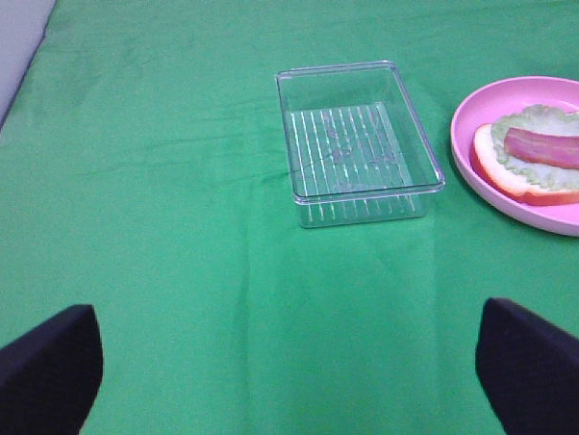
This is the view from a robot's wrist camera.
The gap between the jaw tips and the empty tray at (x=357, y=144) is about 16 inches.
